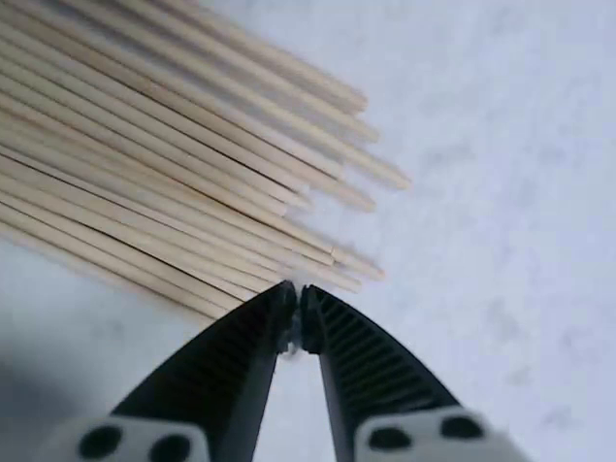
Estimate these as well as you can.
I need the depth offset of point [502, 221] relative to the chopsticks at [172, 192], please. [centimetres] Round it.
Around 3 centimetres

What's the spatial distance between the chopsticks at [172, 192] and point [579, 149]? [centimetres] Round it.
Around 18 centimetres

Is point [68, 231] located more distant from the camera compared to point [579, 149]? Yes or no?
No

In three-dimensional space, how far apart are point [68, 231] and point [502, 221]? [centimetres] Round it.
Around 18 centimetres

Can you tell how far point [197, 238] is from the camera? [centimetres] Round it.
Around 18 centimetres

How far into the scene is point [198, 194], counting from the camera? [centimetres] Round it.
Around 17 centimetres

Estimate how far from the lens point [542, 27] is. [centimetres] Round it.
Around 18 centimetres

Camera distance of point [206, 58]? [centimetres] Round it.
Around 16 centimetres

